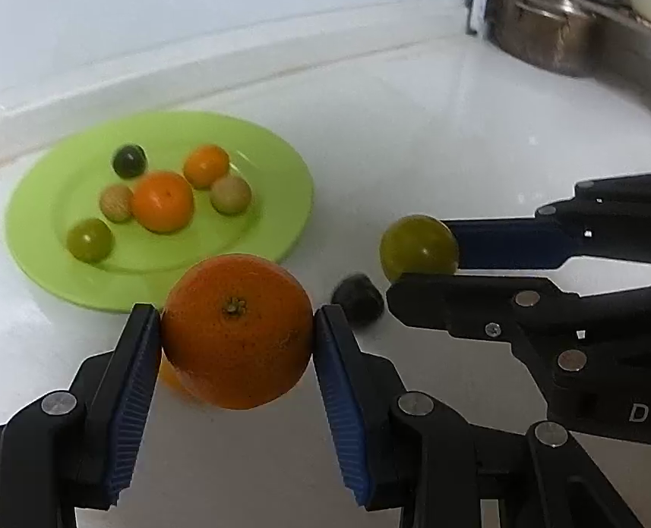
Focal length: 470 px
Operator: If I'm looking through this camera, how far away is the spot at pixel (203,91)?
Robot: 43.7 cm
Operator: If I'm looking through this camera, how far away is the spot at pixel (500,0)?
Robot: 59.1 cm
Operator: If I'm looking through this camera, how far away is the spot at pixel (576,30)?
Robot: 54.2 cm
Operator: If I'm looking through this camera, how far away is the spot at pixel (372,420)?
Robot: 8.5 cm
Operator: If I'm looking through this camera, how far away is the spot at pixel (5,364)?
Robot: 21.0 cm
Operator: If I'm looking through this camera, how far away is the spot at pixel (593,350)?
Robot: 9.7 cm
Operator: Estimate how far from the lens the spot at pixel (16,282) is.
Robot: 25.0 cm
